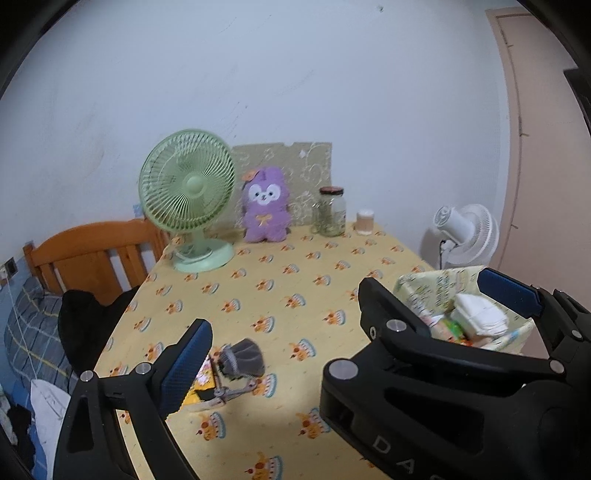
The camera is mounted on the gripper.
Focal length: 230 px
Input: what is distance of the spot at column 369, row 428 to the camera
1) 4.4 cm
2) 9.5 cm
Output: 1
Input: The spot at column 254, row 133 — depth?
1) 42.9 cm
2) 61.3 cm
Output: 2
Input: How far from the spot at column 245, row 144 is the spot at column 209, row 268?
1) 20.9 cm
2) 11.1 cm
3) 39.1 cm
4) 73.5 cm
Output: 3
